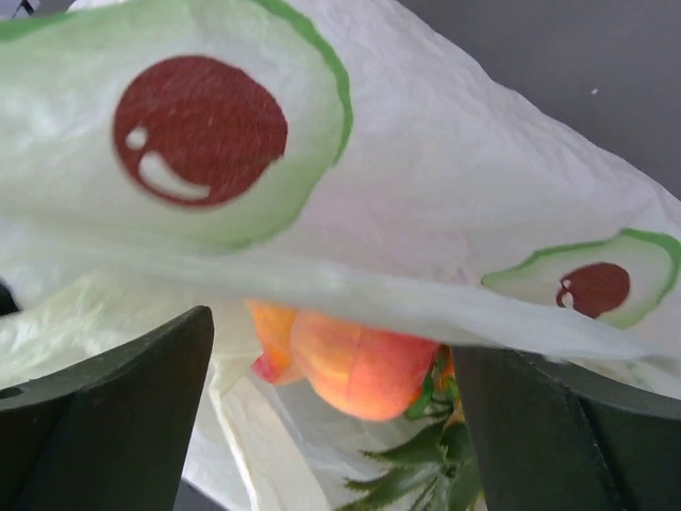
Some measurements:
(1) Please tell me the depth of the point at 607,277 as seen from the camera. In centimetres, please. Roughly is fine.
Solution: 21 centimetres
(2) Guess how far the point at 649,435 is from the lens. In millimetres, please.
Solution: 54 millimetres
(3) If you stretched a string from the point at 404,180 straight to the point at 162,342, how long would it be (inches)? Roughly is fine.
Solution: 5 inches
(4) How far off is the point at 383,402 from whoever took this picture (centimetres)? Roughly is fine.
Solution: 18 centimetres
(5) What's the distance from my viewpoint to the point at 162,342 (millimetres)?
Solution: 106 millimetres
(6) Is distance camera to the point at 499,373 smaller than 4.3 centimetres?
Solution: no
